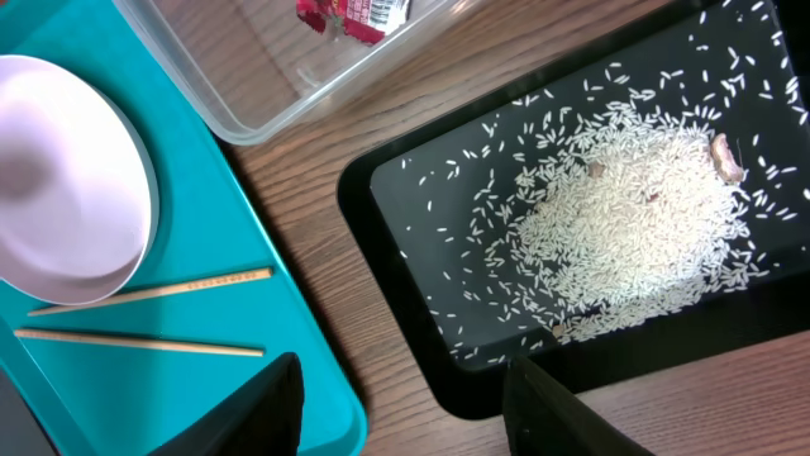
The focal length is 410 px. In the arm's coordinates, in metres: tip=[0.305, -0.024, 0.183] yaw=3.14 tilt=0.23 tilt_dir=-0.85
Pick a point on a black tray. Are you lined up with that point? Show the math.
Black tray: pixel (732, 322)
Going straight down, the gripper lands at: (446, 206)
Offset right in the picture ≈ 0.176 m
Offset up in the picture ≈ -0.062 m
Picture right, in the arm's axes = (cos(yaw), sin(yaw)) = (cos(3.14), sin(3.14)) = (-1.000, 0.002)
Picture up, in the arm's axes = (-sin(yaw), cos(yaw)) = (-0.002, -1.000)
Move = offset right · picture right + offset up · picture up = 0.176 · (-1.000, 0.002) + (-0.062) · (-0.002, -1.000) = (-0.176, 0.062) m
Target = tip + move = (0.305, -0.024) + (-0.176, 0.062) = (0.129, 0.038) m
Length of the move = √((-0.176)² + 0.062²) = 0.187 m
Lined up (within 0.02 m)? 0.187 ≥ 0.02, so no
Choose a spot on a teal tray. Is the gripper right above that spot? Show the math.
Teal tray: pixel (117, 398)
Going straight down, the gripper lands at: (446, 206)
Offset right in the picture ≈ -0.300 m
Offset up in the picture ≈ -0.193 m
Picture right, in the arm's axes = (cos(yaw), sin(yaw)) = (cos(3.14), sin(3.14)) = (-1.000, 0.002)
Picture up, in the arm's axes = (-sin(yaw), cos(yaw)) = (-0.002, -1.000)
Move = offset right · picture right + offset up · picture up = -0.300 · (-1.000, 0.002) + (-0.193) · (-0.002, -1.000) = (0.300, 0.192) m
Target = tip + move = (0.305, -0.024) + (0.300, 0.192) = (0.605, 0.168) m
Length of the move = √(0.300² + 0.192²) = 0.356 m
Lined up (within 0.02 m)? 0.356 ≥ 0.02, so no
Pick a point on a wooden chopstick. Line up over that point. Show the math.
Wooden chopstick: pixel (248, 276)
Going straight down, the gripper lands at: (446, 206)
Offset right in the picture ≈ -0.151 m
Offset up in the picture ≈ -0.060 m
Picture right, in the arm's axes = (cos(yaw), sin(yaw)) = (cos(3.14), sin(3.14)) = (-1.000, 0.002)
Picture up, in the arm's axes = (-sin(yaw), cos(yaw)) = (-0.002, -1.000)
Move = offset right · picture right + offset up · picture up = -0.151 · (-1.000, 0.002) + (-0.060) · (-0.002, -1.000) = (0.151, 0.060) m
Target = tip + move = (0.305, -0.024) + (0.151, 0.060) = (0.456, 0.036) m
Length of the move = √(0.151² + 0.060²) = 0.162 m
Lined up to begin with (within 0.02 m)? 0.162 ≥ 0.02, so no
